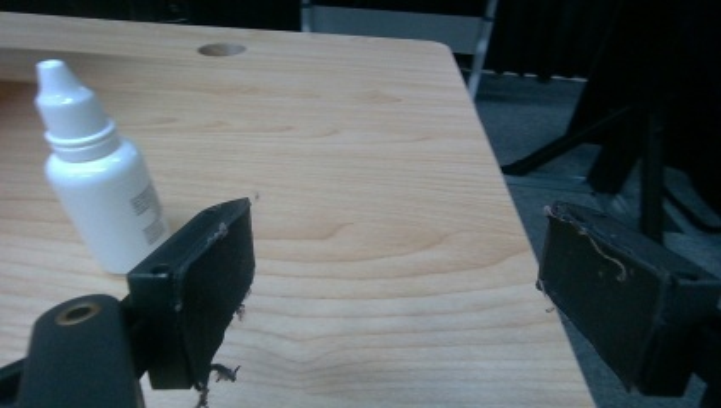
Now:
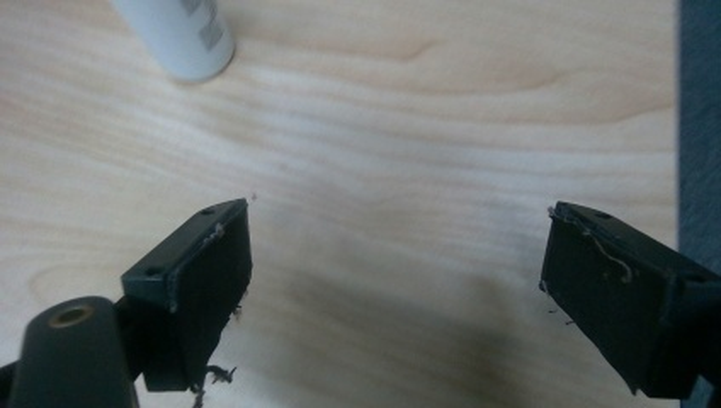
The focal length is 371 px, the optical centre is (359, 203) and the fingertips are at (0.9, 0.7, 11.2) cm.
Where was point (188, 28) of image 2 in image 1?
[135, 225]
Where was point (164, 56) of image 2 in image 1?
[106, 254]
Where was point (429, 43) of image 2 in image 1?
[340, 225]
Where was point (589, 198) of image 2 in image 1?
[495, 325]
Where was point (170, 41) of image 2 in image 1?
[116, 238]
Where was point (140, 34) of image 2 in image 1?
[85, 238]
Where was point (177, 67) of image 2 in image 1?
[117, 262]
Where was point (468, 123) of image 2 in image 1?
[382, 280]
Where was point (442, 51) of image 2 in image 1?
[352, 230]
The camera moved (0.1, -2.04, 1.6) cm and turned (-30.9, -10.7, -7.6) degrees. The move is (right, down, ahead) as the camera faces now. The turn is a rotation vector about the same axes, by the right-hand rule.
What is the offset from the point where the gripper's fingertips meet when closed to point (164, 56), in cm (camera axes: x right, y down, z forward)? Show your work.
Same point in image 1: (106, 254)
Lens distortion: small
Corrected for the turn = (106, 254) rotated by (30.9, 10.7, 7.6) degrees = (189, 20)
Disparity in y = 20 - 56 = -36 px
Pixels from centre = 20 - 203 = -183 px
Depth = (focal length * move down - pixels from centre * move ahead) / disparity = (371 * (-2.04) - (-183) * 1.6) / (-36) = (-756.84 - (-292.8)) / (-36) = -464.04 / (-36) = 12.9 cm
Right of the camera = (x - centre x) * depth / focal length = (164 - 359) * 12.9 / 371 = -6.8 cm
Down from the camera = (y - centre y) * depth / focal length = (56 - 203) * 12.9 / 371 = -5.1 cm
From the fingertips = (right, down, depth) - fingertips = (-6.8, -5.1, 12.9) - (0.9, 0.7, 11.2) = (-7.7, -5.8, 1.7) cm
If I closed now, would that point be between the fingertips? no
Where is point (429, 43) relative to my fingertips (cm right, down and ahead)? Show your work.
Same point in image 1: (340, 225)
Lens distortion: small
Corrected for the turn = (340, 225) rotated by (30.9, 10.7, 7.6) degrees = (425, 11)
Disparity in y = 11 - 43 = -32 px
Pixels from centre = 11 - 203 = -192 px
Depth = (focal length * move down - pixels from centre * move ahead) / disparity = (371 * (-2.04) - (-192) * 1.6) / (-32) = (-756.84 - (-307.2)) / (-32) = -449.64 / (-32) = 14.1 cm
Right of the camera = (x - centre x) * depth / focal length = (429 - 359) * 14.1 / 371 = 2.7 cm
Down from the camera = (y - centre y) * depth / focal length = (43 - 203) * 14.1 / 371 = -6.1 cm
From the fingertips = (right, down, depth) - fingertips = (2.7, -6.1, 14.1) - (0.9, 0.7, 11.2) = (1.8, -6.8, 2.9) cm
If I closed now, would that point be between the fingertips? no
